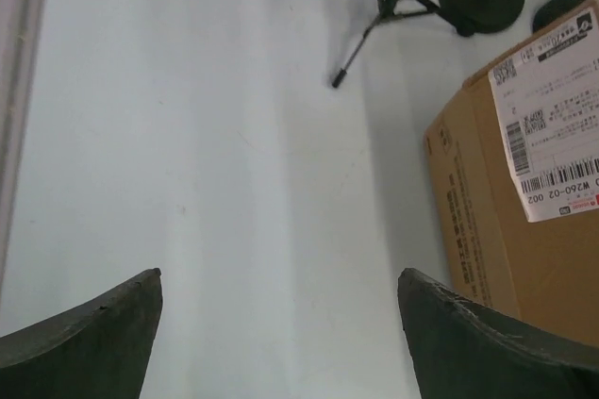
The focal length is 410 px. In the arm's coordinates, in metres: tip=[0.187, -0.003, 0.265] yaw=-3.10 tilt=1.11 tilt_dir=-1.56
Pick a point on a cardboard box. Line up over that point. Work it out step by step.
Cardboard box: pixel (551, 152)
Spot straight below the gripper: (264, 307)
Gap right in the picture ≈ 0.193 m
Gap up in the picture ≈ 0.097 m
Picture right, in the arm's axes = (cos(yaw), sin(yaw)) = (cos(-3.10), sin(-3.10)) = (-0.999, -0.042)
Picture up, in the arm's axes = (-sin(yaw), cos(yaw)) = (0.042, -0.999)
Move = gap right × picture right + gap up × picture up = 0.193 × (-0.999, -0.042) + 0.097 × (0.042, -0.999) = (-0.189, -0.105) m
Goal = tip + move = (0.187, -0.003) + (-0.189, -0.105) = (-0.002, -0.108) m
Distance to move = √((-0.189)² + (-0.105)²) = 0.216 m
Lined up before moving (within 0.02 m)? 0.216 ≥ 0.02, so no
